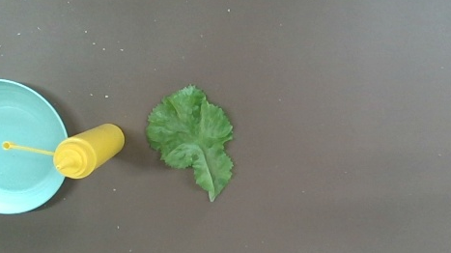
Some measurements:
Q1. Estimate the camera-relative 3D coordinates of the yellow squeeze bottle. Units: cm. Axes: x right, y down, z forward.
A1. (-15.7, 1.1, 41.0)

Q2. in camera coordinates (x right, y down, z forward), what is the position of the lettuce leaf? use cm.
A2. (-5.2, -2.0, 54.7)

